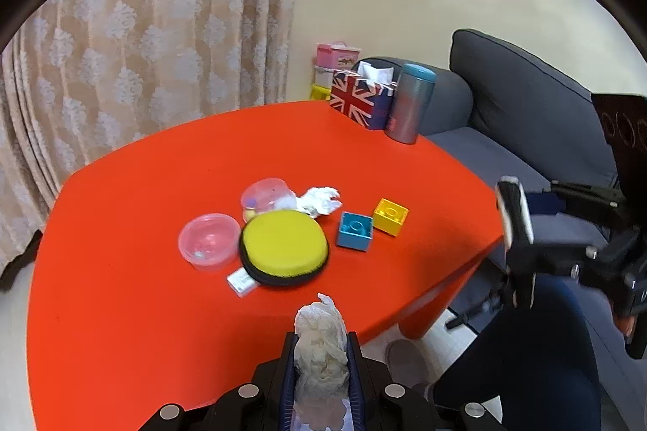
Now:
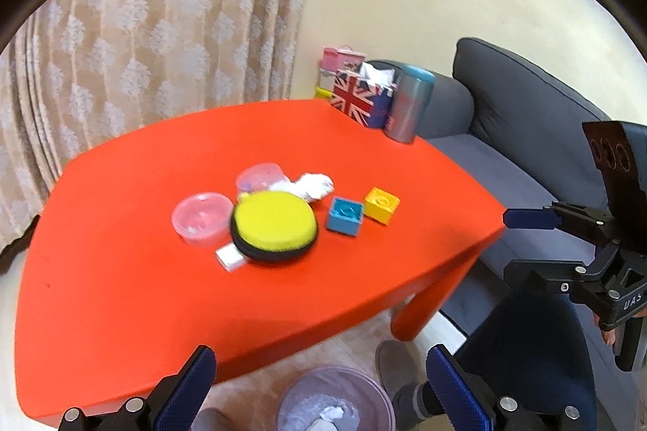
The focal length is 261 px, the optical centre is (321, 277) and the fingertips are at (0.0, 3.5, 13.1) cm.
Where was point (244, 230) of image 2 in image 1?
[255, 256]
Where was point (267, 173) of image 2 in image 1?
[273, 189]
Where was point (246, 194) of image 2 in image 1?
[252, 213]
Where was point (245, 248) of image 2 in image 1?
[257, 274]
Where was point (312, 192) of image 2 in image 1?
[320, 208]
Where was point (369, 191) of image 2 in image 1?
[378, 203]
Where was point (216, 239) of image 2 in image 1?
[225, 264]
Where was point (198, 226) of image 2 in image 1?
[206, 250]
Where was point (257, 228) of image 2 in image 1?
[269, 254]
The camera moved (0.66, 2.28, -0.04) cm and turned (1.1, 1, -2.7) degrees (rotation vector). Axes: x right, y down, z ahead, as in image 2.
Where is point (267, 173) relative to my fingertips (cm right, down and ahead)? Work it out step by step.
Match in image 1: (273, 189)
Lens distortion: too large to triangulate
Depth ≈ 25.6 cm
Right of the camera ≈ -5.7 cm
Down from the camera ≈ -11.1 cm
From the fingertips = (right, down, depth) - fingertips = (-5.7, -11.1, 25.6) - (0.0, 3.5, 13.1) = (-5.7, -14.6, 12.5) cm
Between the fingers? no
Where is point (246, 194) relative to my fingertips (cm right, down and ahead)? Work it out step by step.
Match in image 1: (252, 213)
Lens distortion: too large to triangulate
Depth ≈ 25.5 cm
Right of the camera ≈ -7.9 cm
Down from the camera ≈ -8.7 cm
From the fingertips = (right, down, depth) - fingertips = (-7.9, -8.7, 25.5) - (0.0, 3.5, 13.1) = (-7.9, -12.2, 12.4) cm
Between the fingers? no
